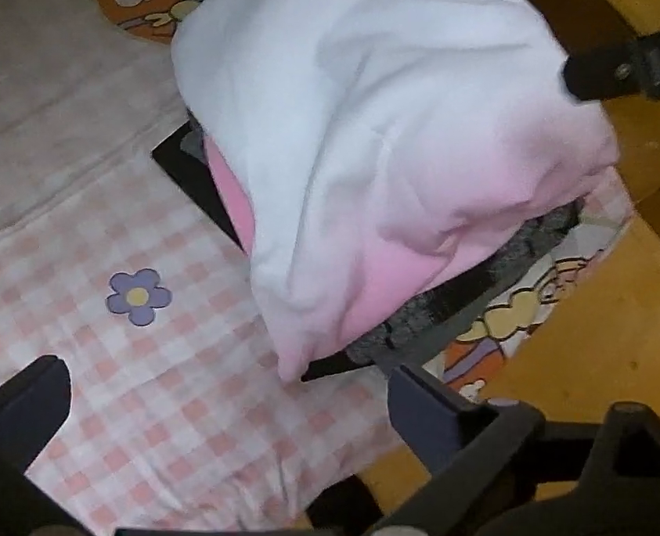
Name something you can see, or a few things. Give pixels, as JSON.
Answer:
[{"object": "folded white-to-pink garment", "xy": [381, 111]}]

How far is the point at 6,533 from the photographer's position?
59mm

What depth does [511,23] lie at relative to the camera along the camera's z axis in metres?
0.306

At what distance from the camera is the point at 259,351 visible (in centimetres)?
49.8

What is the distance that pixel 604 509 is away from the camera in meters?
0.067

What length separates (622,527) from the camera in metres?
0.063

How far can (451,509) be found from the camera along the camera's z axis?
0.239 ft
